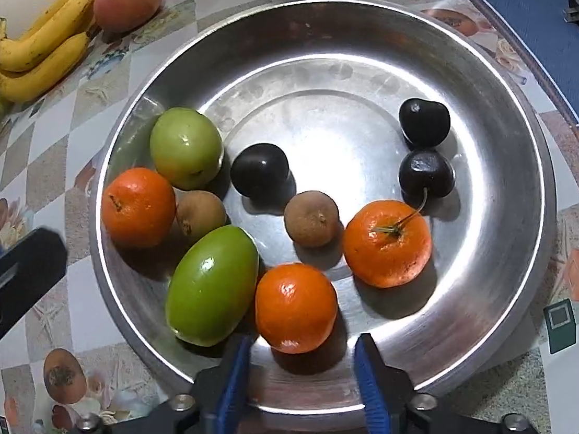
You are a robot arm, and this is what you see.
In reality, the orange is 3 centimeters wide.
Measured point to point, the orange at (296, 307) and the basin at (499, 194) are 11 centimeters apart.
